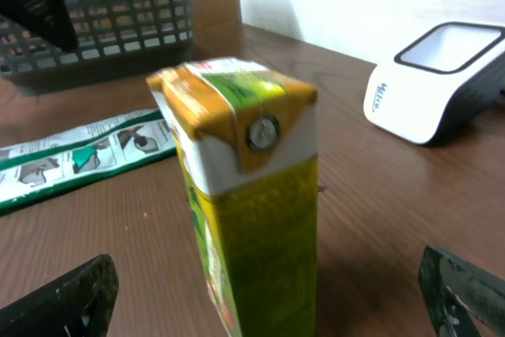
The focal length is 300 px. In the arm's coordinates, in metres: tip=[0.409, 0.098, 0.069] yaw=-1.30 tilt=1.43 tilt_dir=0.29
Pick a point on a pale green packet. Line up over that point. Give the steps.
Pale green packet: pixel (21, 173)
Going straight down, the gripper lands: below the picture
Error right in the picture ≈ -0.242 m
Error up in the picture ≈ 0.180 m
Picture right, in the arm's axes = (cos(yaw), sin(yaw)) = (cos(-1.30), sin(-1.30)) = (0.267, -0.964)
Picture up, in the arm's axes = (-sin(yaw), cos(yaw)) = (0.964, 0.267)
Move = error right × picture right + error up × picture up = -0.242 × (0.267, -0.964) + 0.180 × (0.964, 0.267) = (0.109, 0.281) m
Target = tip + move = (0.409, 0.098) + (0.109, 0.281) = (0.518, 0.379) m
Length of the move = √(0.109² + 0.281²) = 0.301 m
Lined up to begin with (within 0.02 m)? 0.301 ≥ 0.02, so no
